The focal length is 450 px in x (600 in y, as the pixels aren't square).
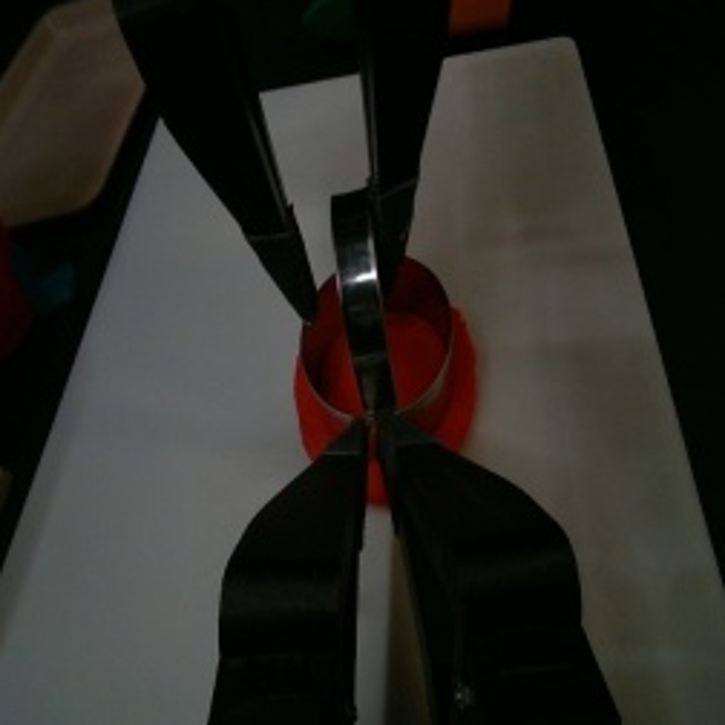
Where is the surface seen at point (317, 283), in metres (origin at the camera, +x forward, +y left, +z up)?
(0.217, 0.021, 0.029)

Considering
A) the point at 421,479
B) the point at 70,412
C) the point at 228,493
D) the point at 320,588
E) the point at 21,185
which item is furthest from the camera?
the point at 21,185

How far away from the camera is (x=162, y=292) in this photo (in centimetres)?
23.9

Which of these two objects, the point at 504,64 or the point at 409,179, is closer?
the point at 409,179

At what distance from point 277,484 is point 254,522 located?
0.10m

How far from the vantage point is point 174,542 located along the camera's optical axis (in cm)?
17.8

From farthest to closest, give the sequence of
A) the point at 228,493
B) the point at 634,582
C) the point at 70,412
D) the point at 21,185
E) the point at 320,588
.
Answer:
the point at 21,185, the point at 70,412, the point at 228,493, the point at 634,582, the point at 320,588

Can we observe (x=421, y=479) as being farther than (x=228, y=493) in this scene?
No

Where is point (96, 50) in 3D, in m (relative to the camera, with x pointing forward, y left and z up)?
(0.379, 0.227, 0.200)

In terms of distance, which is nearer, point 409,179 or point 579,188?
point 409,179

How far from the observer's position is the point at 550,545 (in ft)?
0.24

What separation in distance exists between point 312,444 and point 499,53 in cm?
20.8

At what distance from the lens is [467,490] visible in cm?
9.1

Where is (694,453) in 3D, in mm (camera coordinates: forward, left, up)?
(150, -112, -23)

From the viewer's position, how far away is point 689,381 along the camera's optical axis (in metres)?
0.16

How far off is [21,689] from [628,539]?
0.22 m

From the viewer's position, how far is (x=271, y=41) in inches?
12.75

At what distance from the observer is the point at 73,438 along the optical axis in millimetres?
210

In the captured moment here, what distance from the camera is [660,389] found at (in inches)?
6.33

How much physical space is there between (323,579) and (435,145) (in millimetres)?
208

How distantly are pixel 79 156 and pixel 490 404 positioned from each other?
0.31 meters

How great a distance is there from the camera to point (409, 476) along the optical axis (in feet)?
0.34

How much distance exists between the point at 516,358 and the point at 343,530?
0.12 m
